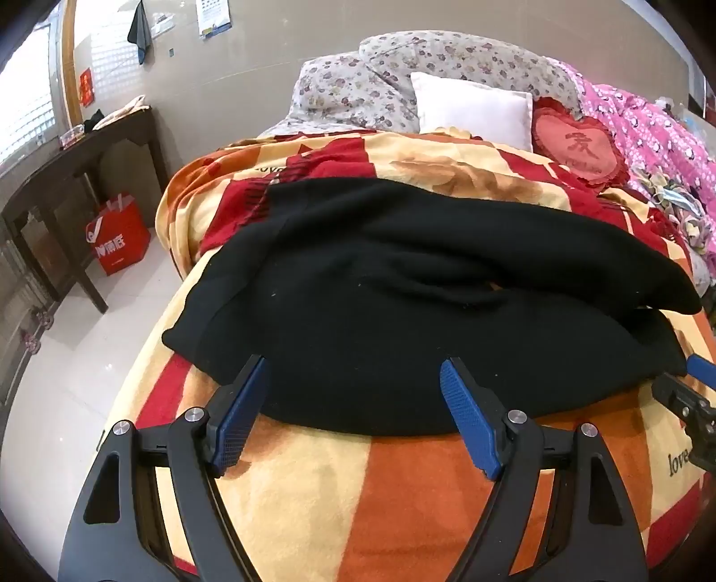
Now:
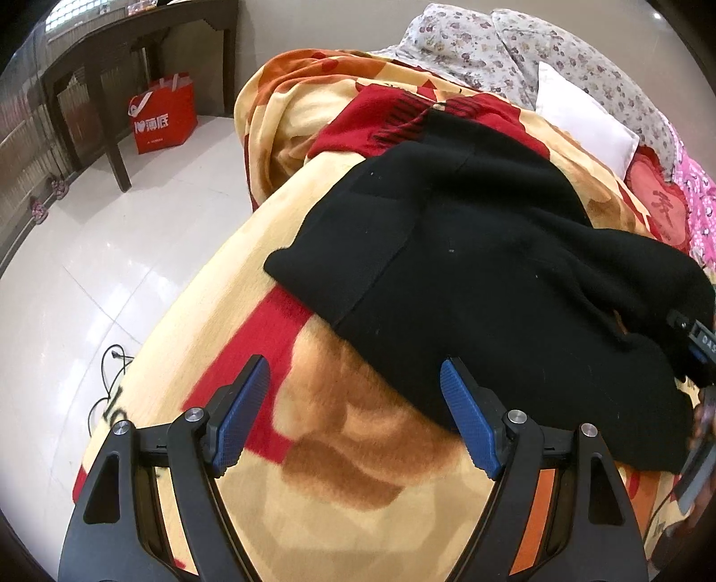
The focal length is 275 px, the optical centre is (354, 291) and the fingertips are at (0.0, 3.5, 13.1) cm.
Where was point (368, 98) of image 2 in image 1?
[227, 197]
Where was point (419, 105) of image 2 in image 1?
[261, 187]
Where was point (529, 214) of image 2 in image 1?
[363, 233]
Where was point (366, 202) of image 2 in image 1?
[207, 284]
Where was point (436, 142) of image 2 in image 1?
[277, 212]
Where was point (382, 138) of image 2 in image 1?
[243, 224]
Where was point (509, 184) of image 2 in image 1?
[334, 219]
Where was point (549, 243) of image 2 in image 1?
[377, 252]
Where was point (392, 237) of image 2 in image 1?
[217, 303]
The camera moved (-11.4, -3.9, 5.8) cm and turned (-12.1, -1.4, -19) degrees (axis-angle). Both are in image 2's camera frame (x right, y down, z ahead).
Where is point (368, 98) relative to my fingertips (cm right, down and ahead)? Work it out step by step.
In image 1: (227, 197)
Lens distortion: too large to triangulate
Estimated depth ≈ 23.1 cm
Right of the camera ≈ 1.4 cm
Down from the camera ≈ -19.7 cm
Offset = (right, down, depth) − fingertips = (1.4, -19.7, 23.1) − (0.0, 3.5, 13.1) = (1.4, -23.2, 10.0) cm
Between the fingers? no
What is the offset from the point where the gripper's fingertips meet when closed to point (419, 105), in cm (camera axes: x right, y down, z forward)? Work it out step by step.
In image 1: (261, 187)
Lens distortion: too large to triangulate
Estimated depth ≈ 22.3 cm
Right of the camera ≈ 6.5 cm
Down from the camera ≈ -18.5 cm
Offset = (right, down, depth) − fingertips = (6.5, -18.5, 22.3) − (0.0, 3.5, 13.1) = (6.5, -22.0, 9.2) cm
Between the fingers? no
